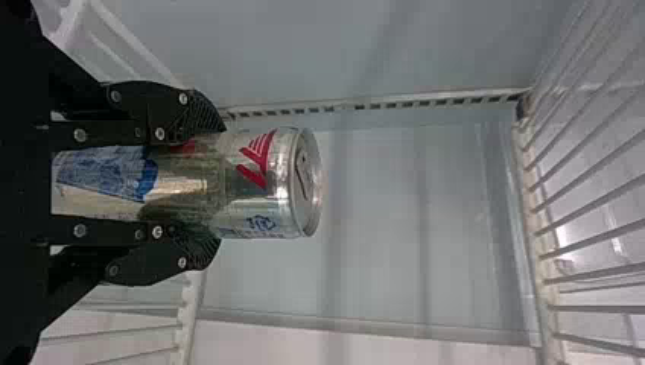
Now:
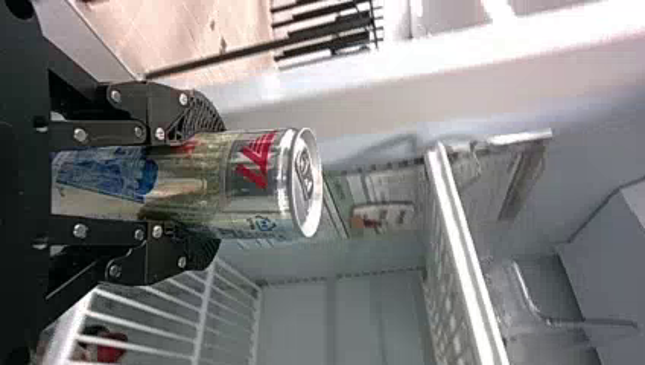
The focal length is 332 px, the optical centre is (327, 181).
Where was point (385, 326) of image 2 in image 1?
[431, 197]
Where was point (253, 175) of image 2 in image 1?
moved
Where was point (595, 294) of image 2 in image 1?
out of view
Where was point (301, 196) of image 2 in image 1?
moved
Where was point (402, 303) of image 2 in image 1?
[464, 164]
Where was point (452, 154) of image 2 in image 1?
out of view
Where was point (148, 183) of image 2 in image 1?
moved
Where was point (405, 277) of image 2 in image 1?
[474, 122]
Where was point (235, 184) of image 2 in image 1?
moved
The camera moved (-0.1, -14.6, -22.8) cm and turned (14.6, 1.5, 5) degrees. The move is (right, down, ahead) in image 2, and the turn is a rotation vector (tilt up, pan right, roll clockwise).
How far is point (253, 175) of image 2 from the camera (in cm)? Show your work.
Same point in image 1: it moved, so can't triangulate
Depth: about 14.5 cm
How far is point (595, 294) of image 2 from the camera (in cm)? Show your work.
Same point in image 1: out of view, so can't triangulate
Depth: about 40.8 cm
